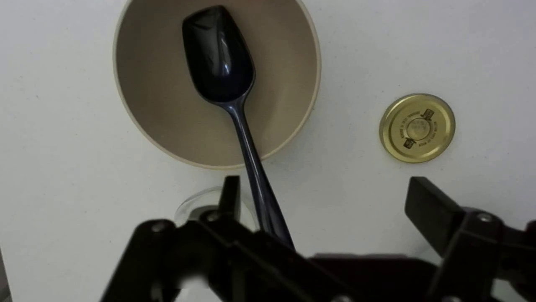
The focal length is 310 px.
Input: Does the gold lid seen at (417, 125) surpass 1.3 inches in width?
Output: Yes
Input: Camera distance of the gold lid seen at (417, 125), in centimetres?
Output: 28.7
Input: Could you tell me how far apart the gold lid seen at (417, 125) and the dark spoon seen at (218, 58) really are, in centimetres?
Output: 19.0
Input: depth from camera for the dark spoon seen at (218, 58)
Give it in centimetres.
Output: 25.1
